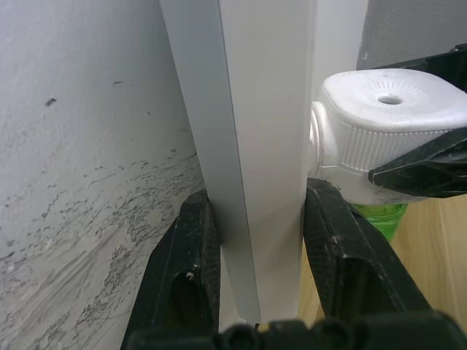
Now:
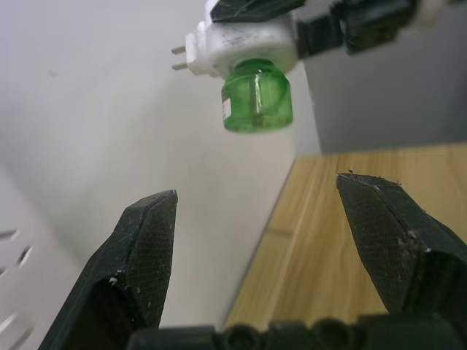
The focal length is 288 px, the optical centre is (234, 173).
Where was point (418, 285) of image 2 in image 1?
on the gripper
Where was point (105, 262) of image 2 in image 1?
on the gripper
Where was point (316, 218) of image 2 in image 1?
hidden
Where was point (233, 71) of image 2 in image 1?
moved
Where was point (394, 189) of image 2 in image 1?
on the gripper
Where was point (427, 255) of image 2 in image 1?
on the gripper
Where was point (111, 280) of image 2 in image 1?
on the gripper
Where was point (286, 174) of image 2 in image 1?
hidden
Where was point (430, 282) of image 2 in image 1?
on the gripper
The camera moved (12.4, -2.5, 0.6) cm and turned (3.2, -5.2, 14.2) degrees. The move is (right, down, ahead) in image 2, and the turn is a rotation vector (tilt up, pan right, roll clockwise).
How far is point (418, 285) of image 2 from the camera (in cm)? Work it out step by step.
Match in image 1: it moves with the camera, so can't triangulate
Depth ≈ 6.3 cm
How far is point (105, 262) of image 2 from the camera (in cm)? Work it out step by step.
Match in image 1: it moves with the camera, so can't triangulate
Depth ≈ 6.4 cm
